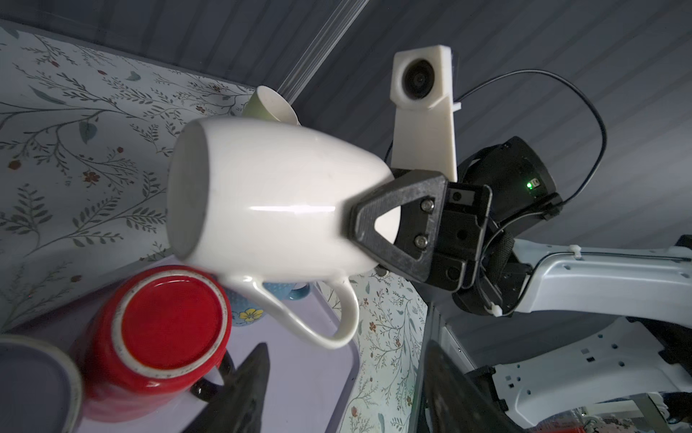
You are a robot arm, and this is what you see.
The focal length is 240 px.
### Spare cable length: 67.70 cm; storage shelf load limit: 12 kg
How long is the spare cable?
67.70 cm

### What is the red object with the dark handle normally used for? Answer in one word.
Drinking

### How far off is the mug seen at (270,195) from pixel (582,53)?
Just about 68.7 centimetres.

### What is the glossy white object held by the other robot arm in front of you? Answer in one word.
Mug

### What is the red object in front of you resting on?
The red object is on a pale purple tray.

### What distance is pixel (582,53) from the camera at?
Somewhere near 47.3 centimetres.

